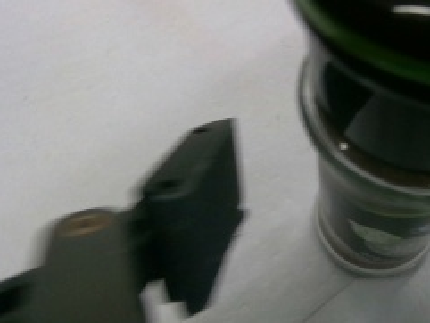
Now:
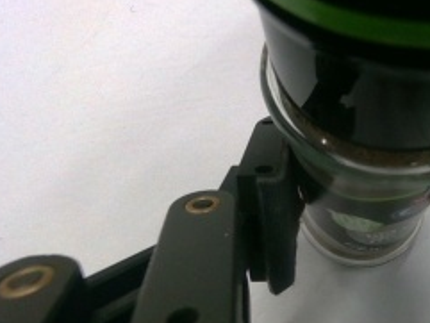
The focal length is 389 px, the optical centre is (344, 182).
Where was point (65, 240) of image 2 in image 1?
out of view
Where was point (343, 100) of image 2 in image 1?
on the gripper
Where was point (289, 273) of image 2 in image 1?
on the gripper
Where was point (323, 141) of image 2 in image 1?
on the gripper
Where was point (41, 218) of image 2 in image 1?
out of view
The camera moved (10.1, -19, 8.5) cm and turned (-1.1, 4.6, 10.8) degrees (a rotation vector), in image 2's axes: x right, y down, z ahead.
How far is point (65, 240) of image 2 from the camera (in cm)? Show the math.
Match in image 1: out of view, so can't triangulate
Depth ≈ 12.8 cm
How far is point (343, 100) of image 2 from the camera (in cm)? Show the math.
Match in image 1: it moves with the camera, so can't triangulate
Depth ≈ 4.0 cm
